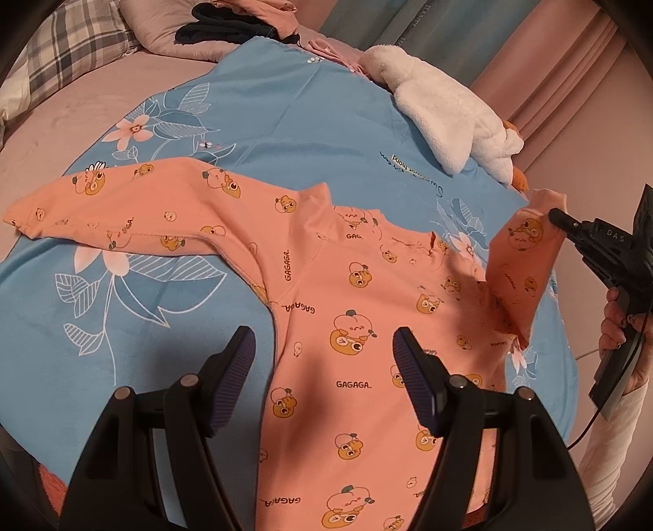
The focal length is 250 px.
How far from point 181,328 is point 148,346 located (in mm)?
31

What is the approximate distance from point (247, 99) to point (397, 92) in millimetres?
341

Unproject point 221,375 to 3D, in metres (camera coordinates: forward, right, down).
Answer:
(0.078, -0.038, 0.039)

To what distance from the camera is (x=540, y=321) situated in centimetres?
44.7

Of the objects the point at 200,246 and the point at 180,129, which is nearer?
the point at 200,246

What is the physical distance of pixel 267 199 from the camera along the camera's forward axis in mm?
261

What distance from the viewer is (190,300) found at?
7.03 inches

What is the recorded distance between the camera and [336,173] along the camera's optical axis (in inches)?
13.63

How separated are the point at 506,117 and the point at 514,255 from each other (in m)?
1.384

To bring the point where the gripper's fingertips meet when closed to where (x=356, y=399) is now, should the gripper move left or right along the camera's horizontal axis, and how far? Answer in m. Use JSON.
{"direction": "right", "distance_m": 0.024}

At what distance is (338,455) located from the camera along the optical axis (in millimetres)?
156

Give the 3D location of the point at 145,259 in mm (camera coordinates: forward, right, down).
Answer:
(175, -157, -7)

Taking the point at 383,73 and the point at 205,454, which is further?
the point at 383,73

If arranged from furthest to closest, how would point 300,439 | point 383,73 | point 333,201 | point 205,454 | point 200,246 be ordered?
point 383,73 → point 333,201 → point 200,246 → point 300,439 → point 205,454

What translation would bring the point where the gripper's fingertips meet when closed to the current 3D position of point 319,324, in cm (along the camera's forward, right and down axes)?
(8.2, -0.6, 1.4)

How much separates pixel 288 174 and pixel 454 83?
0.575m

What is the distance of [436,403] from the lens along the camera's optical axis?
6.7 centimetres

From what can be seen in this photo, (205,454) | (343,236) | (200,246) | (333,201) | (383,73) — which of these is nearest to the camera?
(205,454)

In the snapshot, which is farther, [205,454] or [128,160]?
[128,160]

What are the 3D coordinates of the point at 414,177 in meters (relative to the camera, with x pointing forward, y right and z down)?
(0.460, 0.174, -0.181)

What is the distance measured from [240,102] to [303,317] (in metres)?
0.385

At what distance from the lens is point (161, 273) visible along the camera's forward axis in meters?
0.177

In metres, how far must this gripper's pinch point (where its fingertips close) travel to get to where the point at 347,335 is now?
0.095

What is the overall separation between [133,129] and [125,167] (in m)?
0.104

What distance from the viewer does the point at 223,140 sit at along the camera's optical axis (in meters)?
0.291

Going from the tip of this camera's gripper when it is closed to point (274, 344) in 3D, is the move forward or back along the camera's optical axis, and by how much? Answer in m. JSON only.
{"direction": "forward", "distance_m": 0.062}

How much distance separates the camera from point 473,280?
0.359 meters
